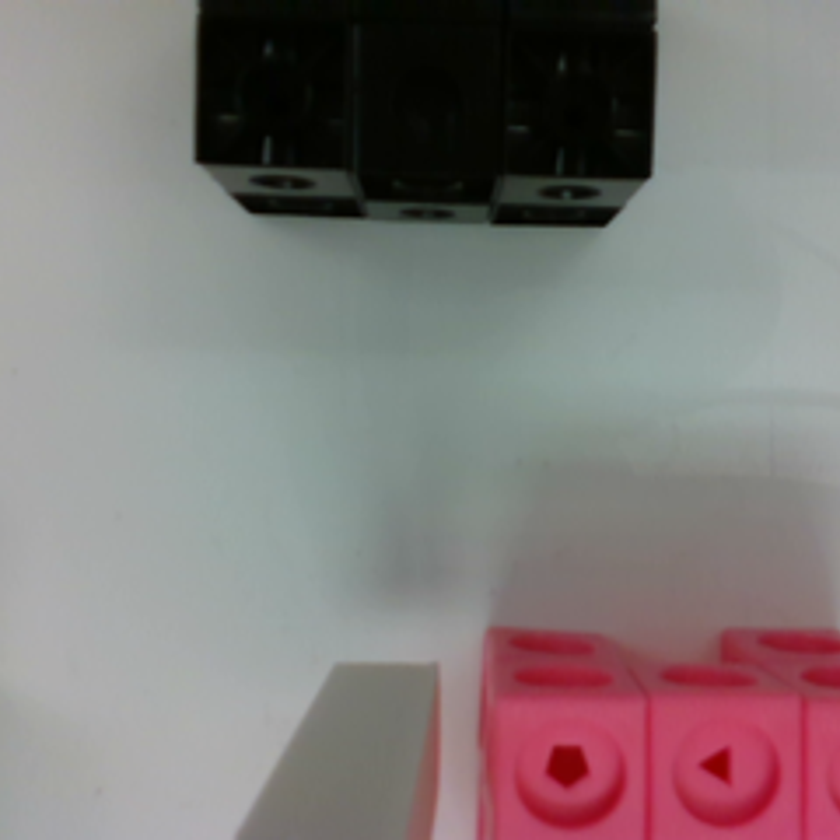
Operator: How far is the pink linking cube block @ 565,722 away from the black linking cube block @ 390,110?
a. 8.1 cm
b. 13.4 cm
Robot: a. 8.1 cm
